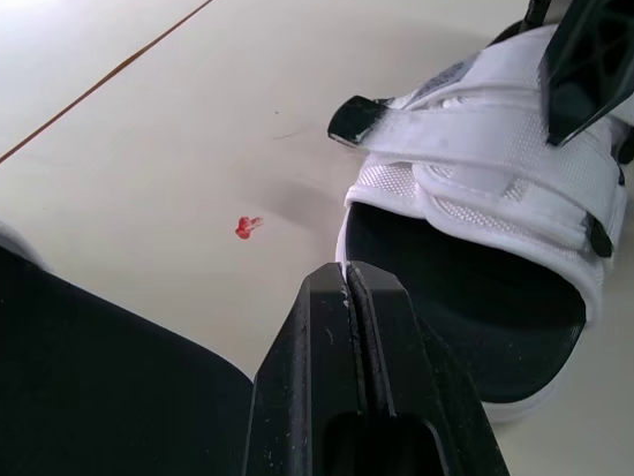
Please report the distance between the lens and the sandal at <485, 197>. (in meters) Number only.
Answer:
0.137
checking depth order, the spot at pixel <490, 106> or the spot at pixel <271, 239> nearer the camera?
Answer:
spot at pixel <490, 106>
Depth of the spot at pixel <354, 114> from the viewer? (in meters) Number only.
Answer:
0.193
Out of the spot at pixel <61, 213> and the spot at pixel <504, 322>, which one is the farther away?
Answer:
spot at pixel <61, 213>
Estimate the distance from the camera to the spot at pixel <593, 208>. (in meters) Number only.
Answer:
0.133
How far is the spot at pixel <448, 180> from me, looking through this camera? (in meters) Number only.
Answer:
0.145
